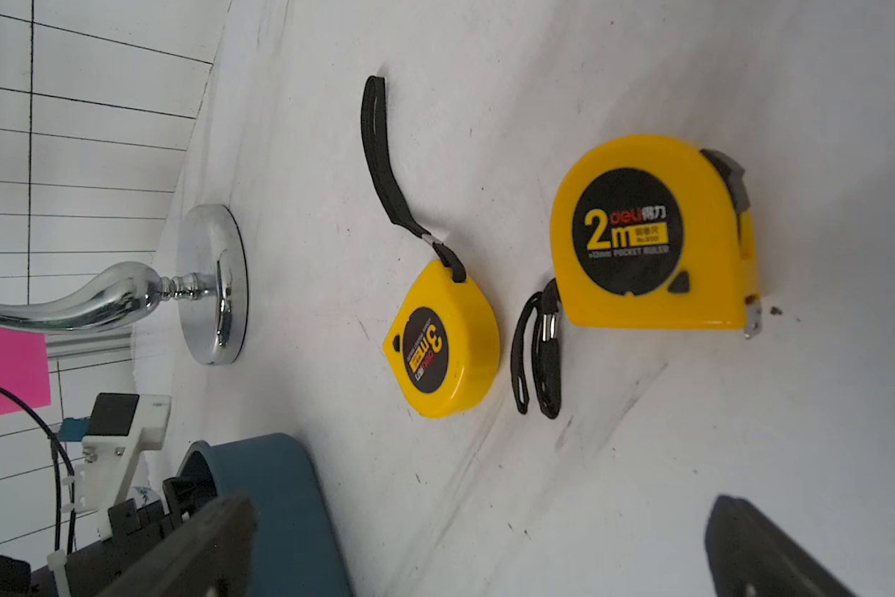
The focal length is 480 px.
Prompt: Exercise: find the lateral displacement from the fingertips to the tape measure at [439, 344]. Use centimeters. Roughly is fine.
Response: left: 2

Prompt: Exercise: find the lateral displacement from the fingertips to the black strap at [373, 98]. Use centimeters. Roughly is fine.
Response: left: 6

Prompt: Looking down the gripper's axis, how far ahead of the tips is the tape measure at [439, 344]? Use centimeters. Roughly is fine. Number only.
Response: 10

Prompt: How far forward until the jaws are level with the black strap at [373, 98]? Use centimeters. Roughly is fine. Number only.
Response: 21

